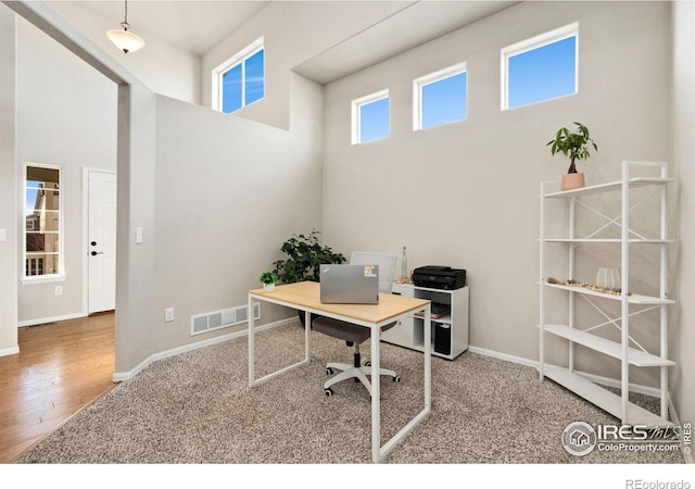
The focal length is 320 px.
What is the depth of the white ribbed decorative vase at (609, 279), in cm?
228.3
